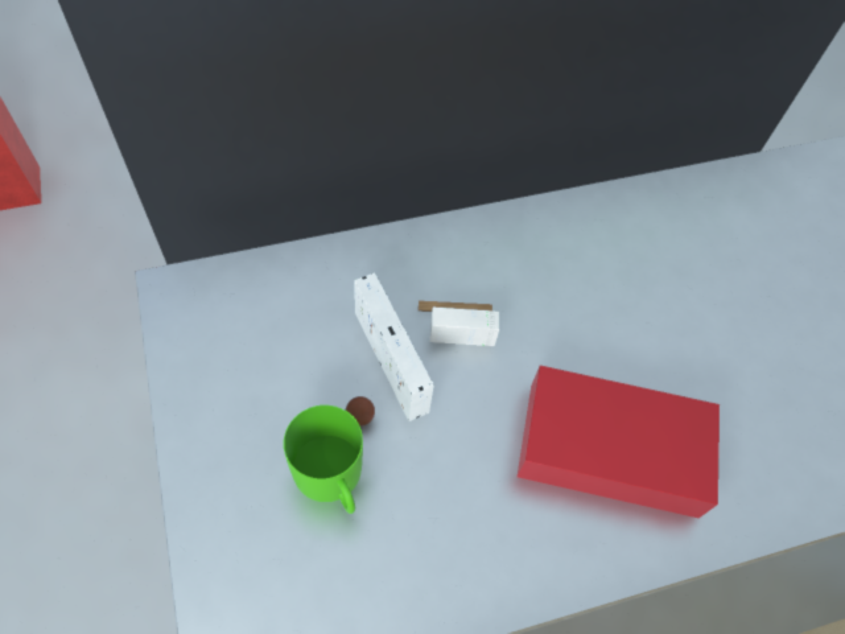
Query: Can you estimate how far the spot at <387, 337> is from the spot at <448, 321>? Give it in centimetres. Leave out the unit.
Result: 11
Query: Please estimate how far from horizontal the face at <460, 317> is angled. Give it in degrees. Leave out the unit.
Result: 0
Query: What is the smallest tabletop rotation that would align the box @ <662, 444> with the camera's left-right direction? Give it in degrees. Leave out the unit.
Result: 12
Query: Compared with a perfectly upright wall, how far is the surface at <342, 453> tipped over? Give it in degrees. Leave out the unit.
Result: 90
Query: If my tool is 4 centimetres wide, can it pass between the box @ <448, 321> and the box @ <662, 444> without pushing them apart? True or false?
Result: true
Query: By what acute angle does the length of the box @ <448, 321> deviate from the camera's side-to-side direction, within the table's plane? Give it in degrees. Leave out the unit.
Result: 2
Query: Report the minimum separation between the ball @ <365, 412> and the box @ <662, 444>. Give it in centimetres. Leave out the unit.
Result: 20
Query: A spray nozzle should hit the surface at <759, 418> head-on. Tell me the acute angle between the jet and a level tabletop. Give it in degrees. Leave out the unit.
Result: 90
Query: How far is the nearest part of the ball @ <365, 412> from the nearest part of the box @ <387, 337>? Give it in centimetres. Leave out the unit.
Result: 4
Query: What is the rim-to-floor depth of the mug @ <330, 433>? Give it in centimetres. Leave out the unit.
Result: 10
